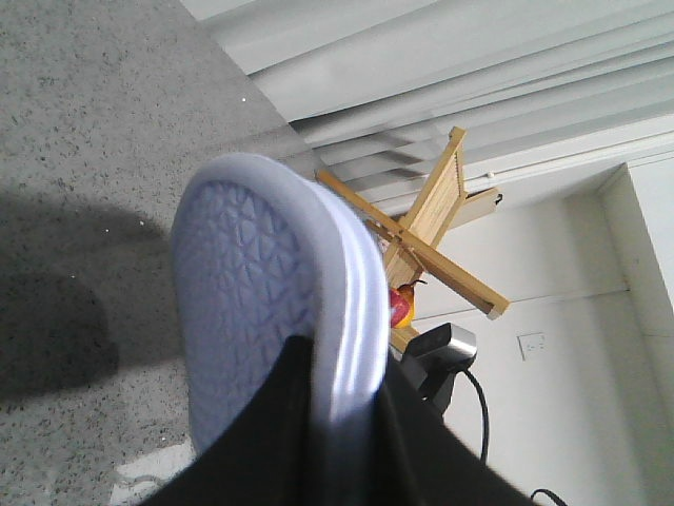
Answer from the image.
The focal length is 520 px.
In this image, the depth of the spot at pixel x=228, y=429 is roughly 77mm.
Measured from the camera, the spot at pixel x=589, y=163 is 1372mm away.
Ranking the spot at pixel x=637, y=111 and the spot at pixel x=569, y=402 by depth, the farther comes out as the spot at pixel x=569, y=402.
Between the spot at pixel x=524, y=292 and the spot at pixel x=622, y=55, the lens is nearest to the spot at pixel x=622, y=55.
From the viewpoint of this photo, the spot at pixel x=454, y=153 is 894mm away.
